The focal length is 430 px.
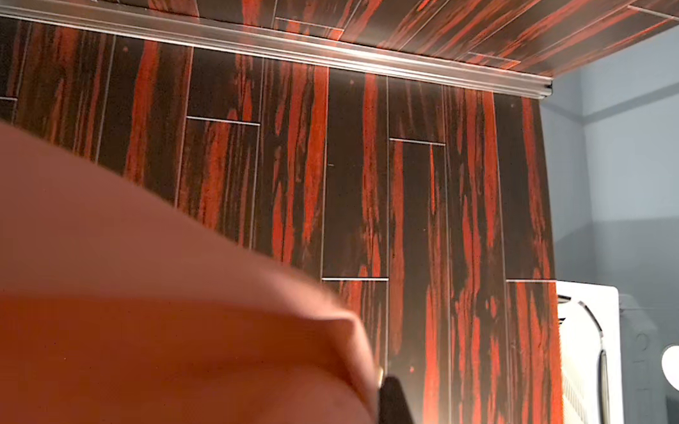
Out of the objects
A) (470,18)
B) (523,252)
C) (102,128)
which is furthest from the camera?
(523,252)

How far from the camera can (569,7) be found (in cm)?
55.0

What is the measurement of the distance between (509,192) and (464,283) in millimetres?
185

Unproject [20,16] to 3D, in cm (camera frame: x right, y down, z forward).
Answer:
(-45.9, -26.6, 62.6)

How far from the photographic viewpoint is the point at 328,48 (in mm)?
713

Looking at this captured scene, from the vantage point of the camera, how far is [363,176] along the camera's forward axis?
73.8 centimetres

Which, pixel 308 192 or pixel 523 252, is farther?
pixel 523 252

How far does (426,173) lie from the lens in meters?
0.766

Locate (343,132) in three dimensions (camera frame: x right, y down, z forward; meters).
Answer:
(0.011, -0.130, 0.736)

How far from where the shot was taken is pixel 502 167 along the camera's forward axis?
803 mm

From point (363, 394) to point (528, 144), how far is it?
835 mm

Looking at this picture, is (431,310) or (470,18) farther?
(431,310)

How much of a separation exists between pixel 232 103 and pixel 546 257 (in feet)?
2.047

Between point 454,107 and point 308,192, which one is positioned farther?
point 454,107

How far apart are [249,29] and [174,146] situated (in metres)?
0.210

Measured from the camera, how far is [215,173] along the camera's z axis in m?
0.682

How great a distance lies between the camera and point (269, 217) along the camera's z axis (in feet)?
2.286

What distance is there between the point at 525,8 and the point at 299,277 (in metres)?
0.598

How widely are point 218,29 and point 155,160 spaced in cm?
21.5

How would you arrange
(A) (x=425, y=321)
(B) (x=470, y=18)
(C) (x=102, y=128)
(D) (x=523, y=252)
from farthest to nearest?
1. (D) (x=523, y=252)
2. (A) (x=425, y=321)
3. (C) (x=102, y=128)
4. (B) (x=470, y=18)

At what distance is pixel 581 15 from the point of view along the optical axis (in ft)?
1.849

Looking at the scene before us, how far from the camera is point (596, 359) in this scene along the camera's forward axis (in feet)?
7.018

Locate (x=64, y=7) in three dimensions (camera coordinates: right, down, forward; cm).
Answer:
(-39.7, -27.9, 62.3)
